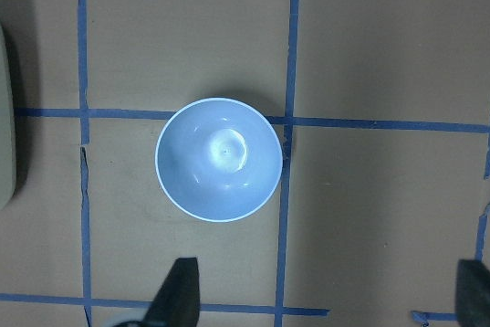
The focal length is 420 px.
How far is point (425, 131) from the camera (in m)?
0.498
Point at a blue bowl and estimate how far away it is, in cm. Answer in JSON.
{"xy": [218, 157], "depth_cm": 49.6}
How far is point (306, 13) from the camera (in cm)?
48.1
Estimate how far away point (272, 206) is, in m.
0.515
